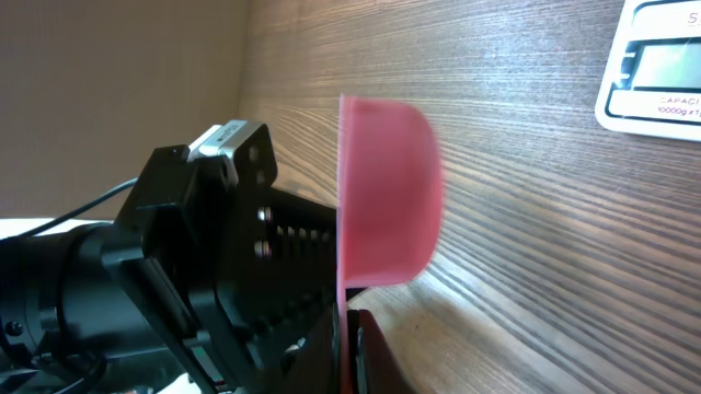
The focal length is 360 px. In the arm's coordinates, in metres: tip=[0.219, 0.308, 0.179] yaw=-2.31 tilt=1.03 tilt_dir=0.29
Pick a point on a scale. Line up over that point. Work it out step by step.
Scale: pixel (648, 103)
Going straight down, the gripper lands at: (615, 264)
Gap right in the picture ~ 0.022 m
Gap up in the picture ~ 0.085 m
Picture right, in the arm's axes = (cos(yaw), sin(yaw)) = (cos(-2.31), sin(-2.31)) = (-0.674, -0.739)
Picture up, in the arm's axes = (-sin(yaw), cos(yaw)) = (0.739, -0.674)
Move = gap right * picture right + gap up * picture up = 0.022 * (-0.674, -0.739) + 0.085 * (0.739, -0.674) = (0.048, -0.074) m
Goal = tip + move = (0.219, 0.308) + (0.048, -0.074) = (0.267, 0.234) m
Length of the move = sqrt(0.048**2 + (-0.074)**2) = 0.088 m
Lined up before moving (within 0.02 m)? 0.088 >= 0.02, so no
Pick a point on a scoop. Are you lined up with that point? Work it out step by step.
Scoop: pixel (390, 178)
Going straight down, the gripper lands at: (615, 264)
Gap right in the picture ~ -0.007 m
Gap up in the picture ~ 0.041 m
Picture right, in the arm's axes = (cos(yaw), sin(yaw)) = (cos(-2.31), sin(-2.31)) = (-0.674, -0.739)
Picture up, in the arm's axes = (-sin(yaw), cos(yaw)) = (0.739, -0.674)
Move = gap right * picture right + gap up * picture up = -0.007 * (-0.674, -0.739) + 0.041 * (0.739, -0.674) = (0.035, -0.022) m
Goal = tip + move = (0.219, 0.308) + (0.035, -0.022) = (0.254, 0.286) m
Length of the move = sqrt(0.035**2 + (-0.022)**2) = 0.041 m
Lined up (within 0.02 m)? 0.041 >= 0.02, so no
